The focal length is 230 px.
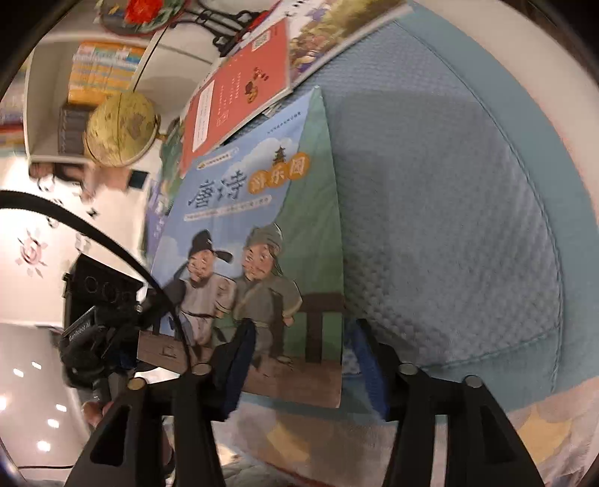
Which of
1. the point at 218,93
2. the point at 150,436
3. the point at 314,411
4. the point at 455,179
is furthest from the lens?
the point at 218,93

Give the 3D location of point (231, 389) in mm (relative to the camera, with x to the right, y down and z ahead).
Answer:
(-25, 45, 72)

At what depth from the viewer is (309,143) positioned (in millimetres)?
149

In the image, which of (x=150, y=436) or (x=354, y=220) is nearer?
(x=150, y=436)

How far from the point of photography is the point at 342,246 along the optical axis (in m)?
0.138

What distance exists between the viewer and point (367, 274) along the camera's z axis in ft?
0.419

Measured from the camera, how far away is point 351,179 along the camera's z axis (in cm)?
13.4

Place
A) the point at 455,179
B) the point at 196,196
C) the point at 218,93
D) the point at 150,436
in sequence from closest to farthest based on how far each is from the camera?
1. the point at 150,436
2. the point at 455,179
3. the point at 196,196
4. the point at 218,93

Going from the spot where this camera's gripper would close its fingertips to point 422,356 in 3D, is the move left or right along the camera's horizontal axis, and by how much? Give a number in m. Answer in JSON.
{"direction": "right", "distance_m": 0.063}

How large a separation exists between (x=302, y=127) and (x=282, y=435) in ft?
0.867

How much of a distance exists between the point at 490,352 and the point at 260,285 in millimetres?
138

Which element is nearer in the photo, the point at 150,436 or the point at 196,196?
the point at 150,436

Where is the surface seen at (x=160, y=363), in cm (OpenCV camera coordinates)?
(-10.5, 7.3, 13.8)

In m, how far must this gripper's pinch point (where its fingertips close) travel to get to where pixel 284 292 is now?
0.024

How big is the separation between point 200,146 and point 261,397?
0.308 metres

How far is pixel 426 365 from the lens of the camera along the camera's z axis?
4.03 inches

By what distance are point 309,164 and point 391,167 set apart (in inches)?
2.23

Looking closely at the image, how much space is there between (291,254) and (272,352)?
5.9 cm

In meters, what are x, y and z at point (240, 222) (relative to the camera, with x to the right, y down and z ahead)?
(-0.045, -0.031, 0.163)

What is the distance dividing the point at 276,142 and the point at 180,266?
12.7 cm

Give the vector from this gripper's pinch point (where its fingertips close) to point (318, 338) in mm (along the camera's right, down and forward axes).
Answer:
(8, 3, -9)

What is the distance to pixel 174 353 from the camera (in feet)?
0.460

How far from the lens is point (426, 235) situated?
0.347 feet

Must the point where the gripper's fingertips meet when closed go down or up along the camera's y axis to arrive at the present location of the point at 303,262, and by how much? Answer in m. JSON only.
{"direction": "up", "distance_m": 0.038}

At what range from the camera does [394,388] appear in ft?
0.220

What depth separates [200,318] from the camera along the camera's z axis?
14.6cm

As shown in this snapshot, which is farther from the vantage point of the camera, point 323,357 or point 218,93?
point 218,93
